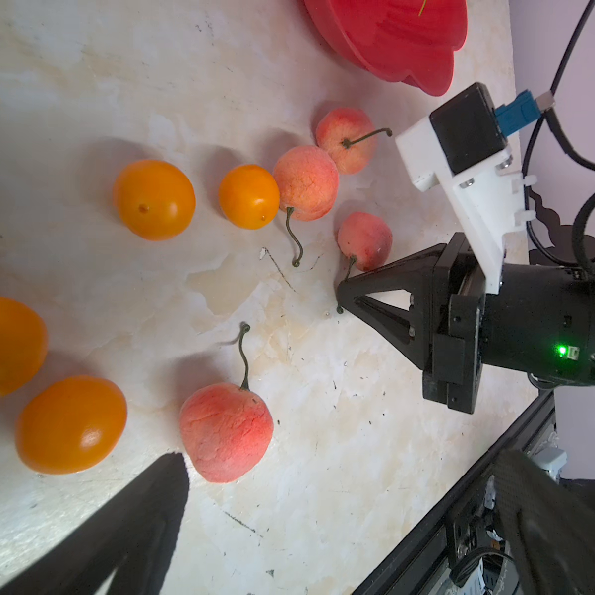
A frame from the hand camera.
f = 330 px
If I push the red scalloped fruit bowl at column 401, row 44 from its right side, will it move toward the centre or away from the centre of the photo?
toward the centre

Placing a thin print of this photo face down on a lightbox and looking down through the paper, which side would the red scalloped fruit bowl at column 401, row 44 appear on: left or right?
left

